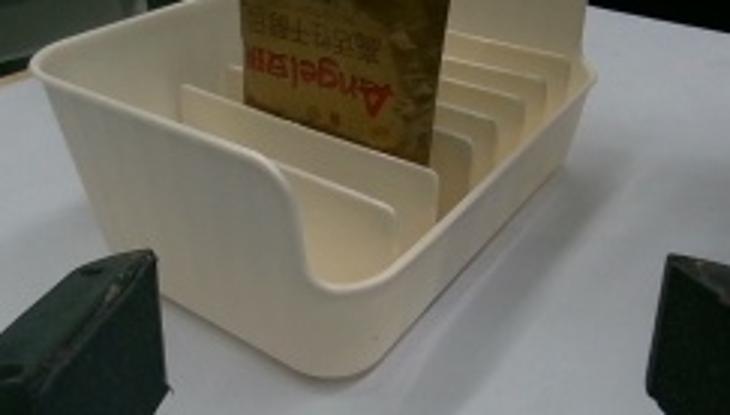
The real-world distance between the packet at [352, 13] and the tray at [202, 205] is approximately 8.3 centimeters.
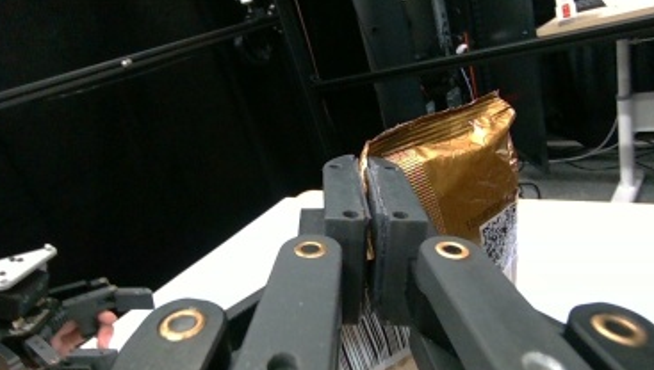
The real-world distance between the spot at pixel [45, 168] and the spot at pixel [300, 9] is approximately 106.6 centimeters.
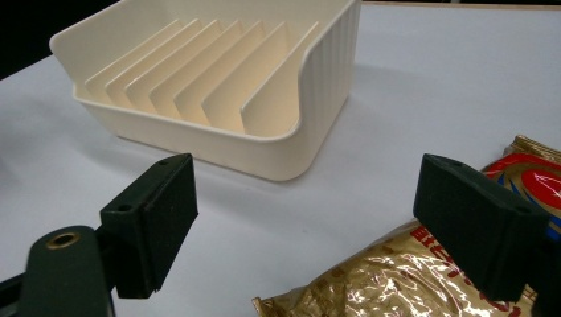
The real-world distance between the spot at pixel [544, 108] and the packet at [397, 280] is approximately 19.4 centimeters.
